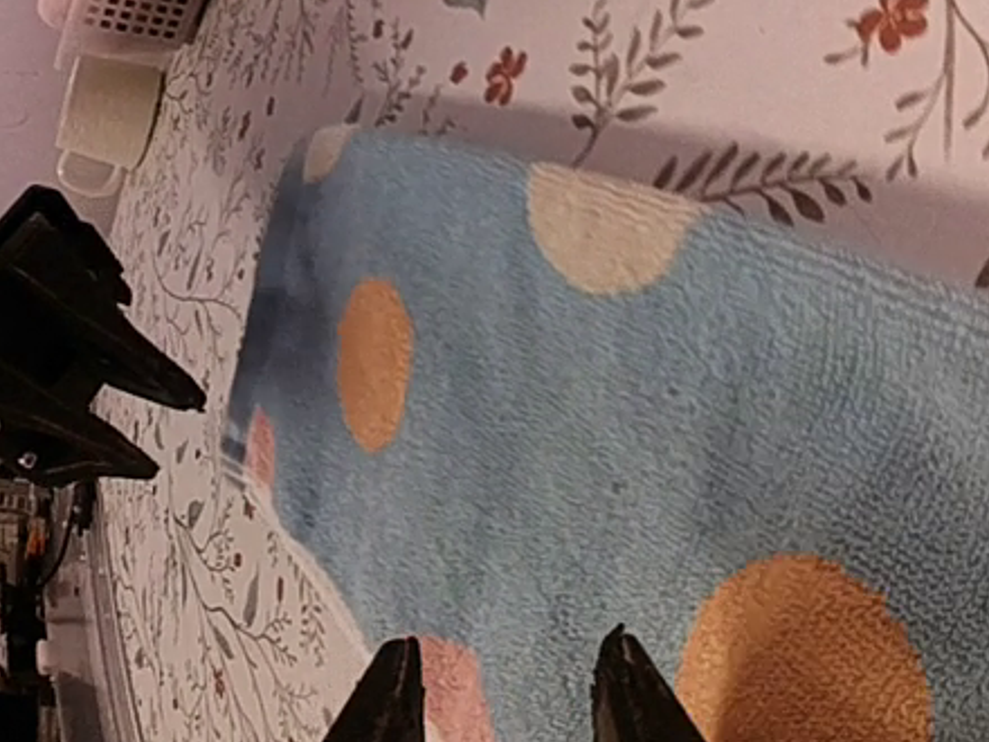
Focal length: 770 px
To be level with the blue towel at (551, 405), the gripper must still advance 5.4 cm.
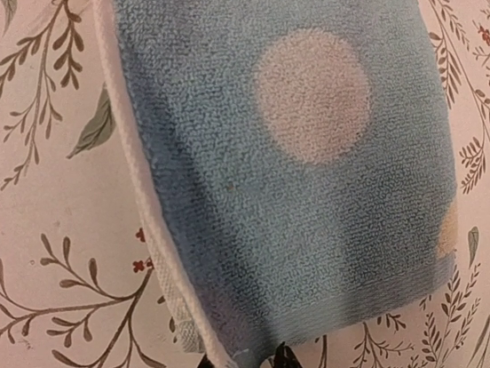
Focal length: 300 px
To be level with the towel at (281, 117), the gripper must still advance 3.2 cm.
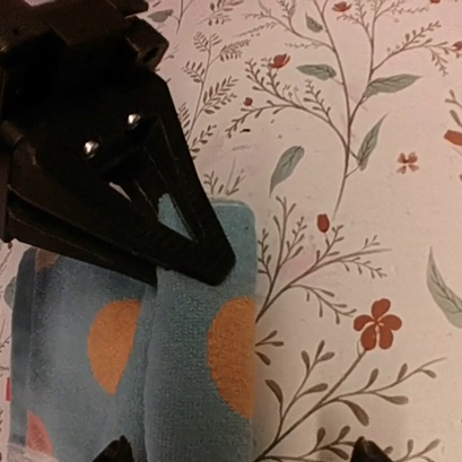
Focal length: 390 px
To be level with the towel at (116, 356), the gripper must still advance 6.5 cm.
